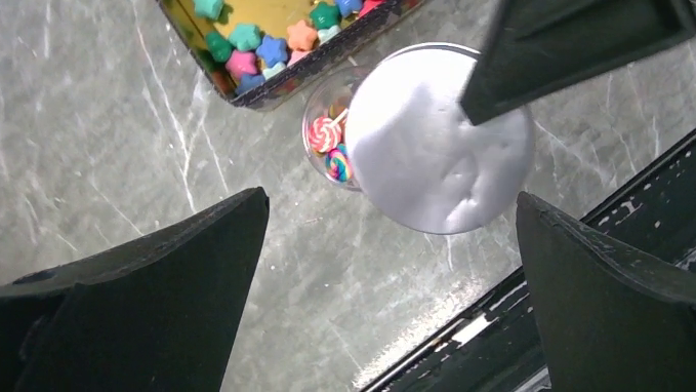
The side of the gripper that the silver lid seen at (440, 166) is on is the right.
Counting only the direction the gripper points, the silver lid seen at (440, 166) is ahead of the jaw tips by 3.2 centimetres.
